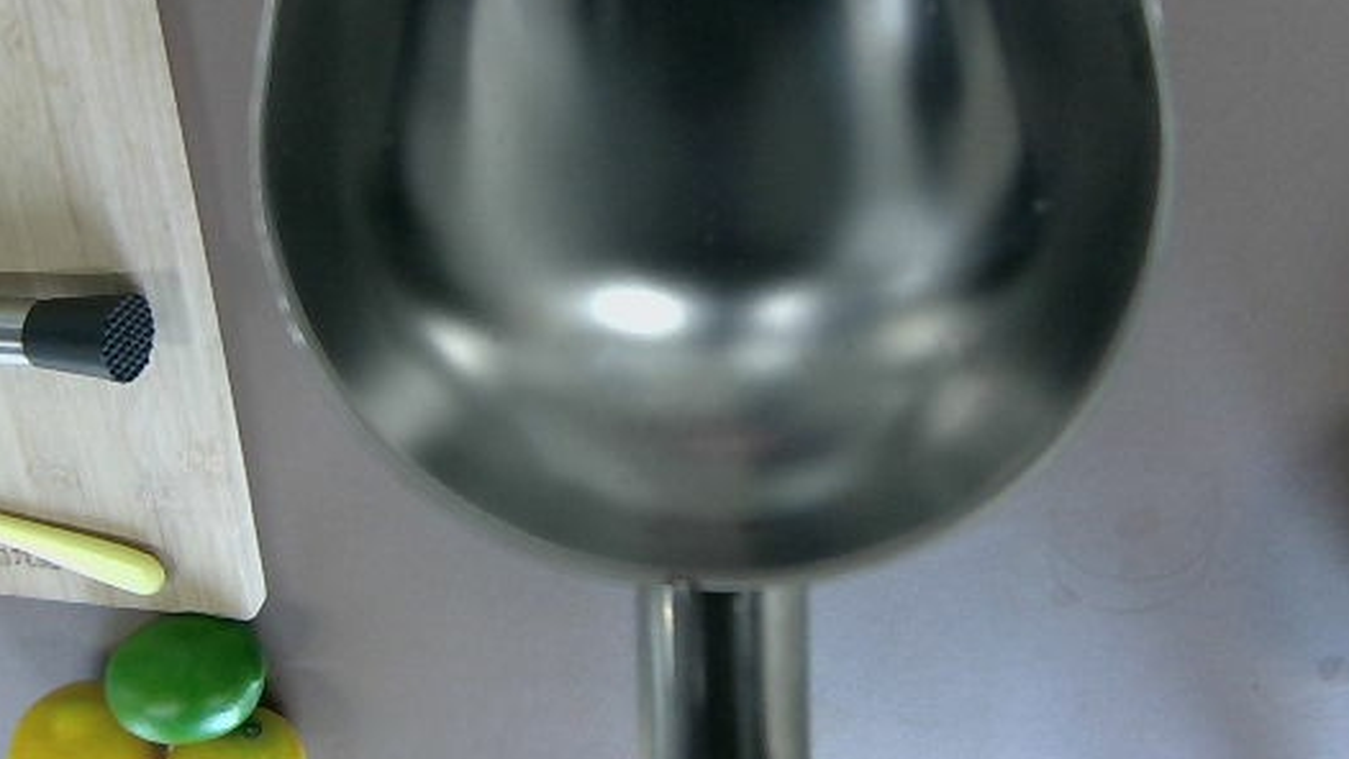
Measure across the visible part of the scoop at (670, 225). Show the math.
True size ≈ 12.3 cm
Opposite edges: (268, 225), (1152, 225)
Size in the image = 1152 - 268 = 884 px
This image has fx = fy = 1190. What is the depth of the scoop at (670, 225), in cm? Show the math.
Depth = focal length × true size / size in the image = 1190 × 12.3 / 884 = 16.6 cm
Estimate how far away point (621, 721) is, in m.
0.52
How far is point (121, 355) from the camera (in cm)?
41.6
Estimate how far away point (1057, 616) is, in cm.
46.0
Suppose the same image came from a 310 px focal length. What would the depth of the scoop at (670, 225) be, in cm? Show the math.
Depth = focal length × true size / size in the image = 310 × 12.3 / 884 = 4.3 cm
